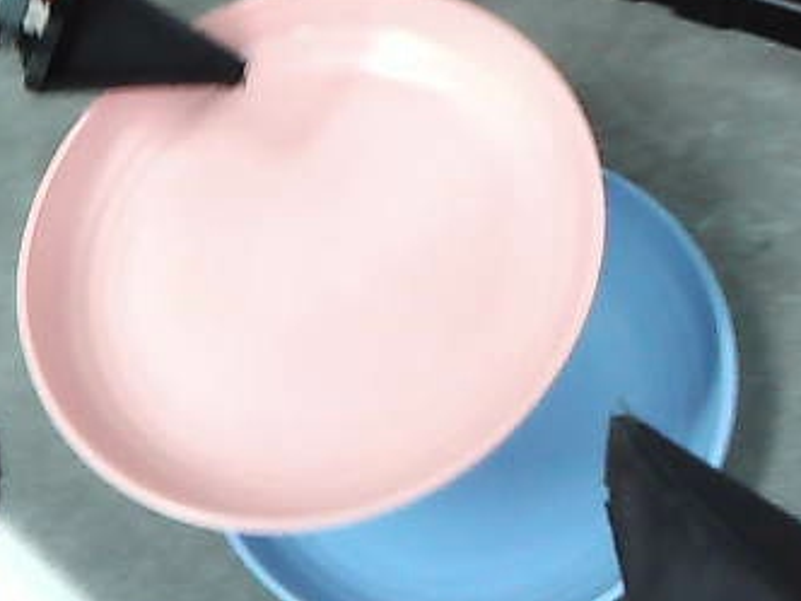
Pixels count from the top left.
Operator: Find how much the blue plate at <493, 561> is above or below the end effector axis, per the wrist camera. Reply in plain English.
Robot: Target offset 18.3 cm down.
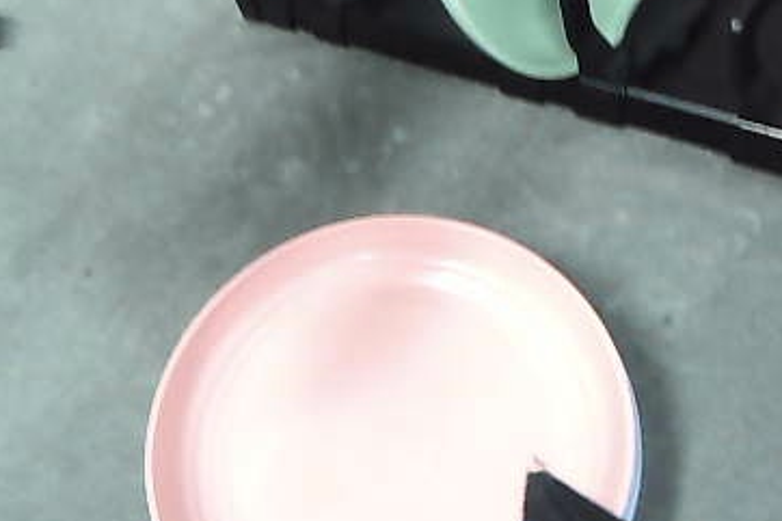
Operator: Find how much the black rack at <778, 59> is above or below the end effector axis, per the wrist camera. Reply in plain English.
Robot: Target offset 0.5 cm up.
